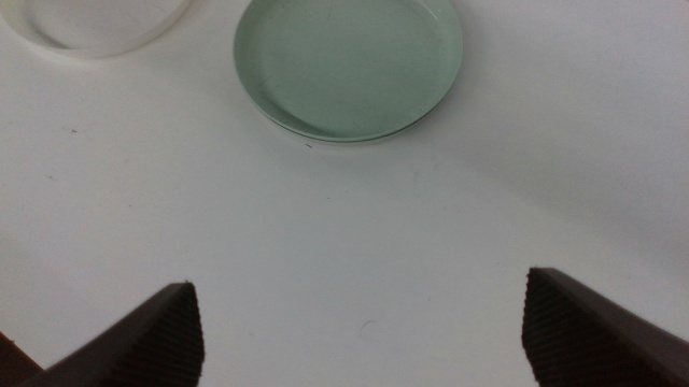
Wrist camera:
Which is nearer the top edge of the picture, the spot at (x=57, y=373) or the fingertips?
The fingertips
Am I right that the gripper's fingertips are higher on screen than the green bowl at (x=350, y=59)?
No
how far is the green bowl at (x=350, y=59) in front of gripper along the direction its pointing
327 mm
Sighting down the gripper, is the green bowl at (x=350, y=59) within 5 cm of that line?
Yes
